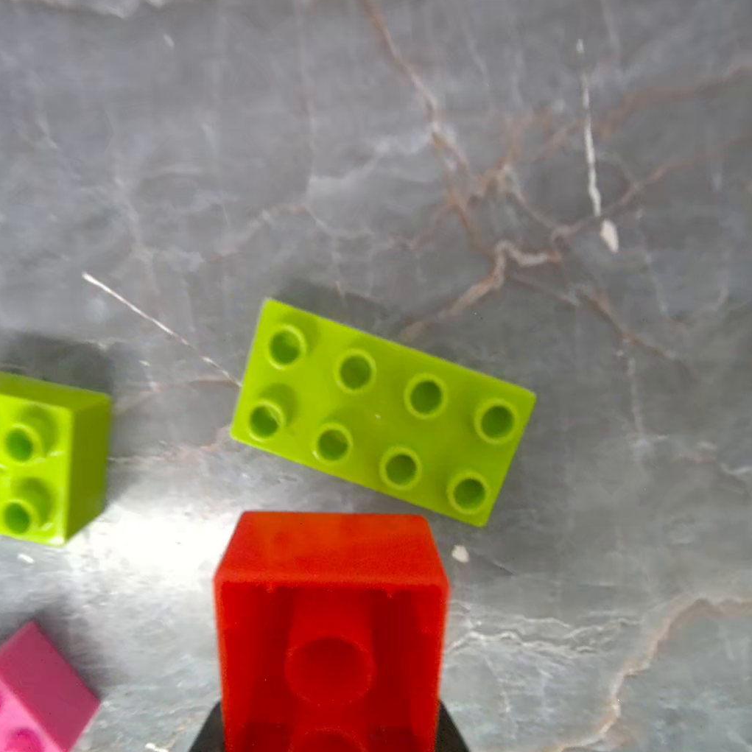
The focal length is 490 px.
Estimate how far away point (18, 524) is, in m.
0.114
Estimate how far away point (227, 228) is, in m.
0.116
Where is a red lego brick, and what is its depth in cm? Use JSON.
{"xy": [328, 585], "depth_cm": 6.7}
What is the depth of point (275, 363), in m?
0.107
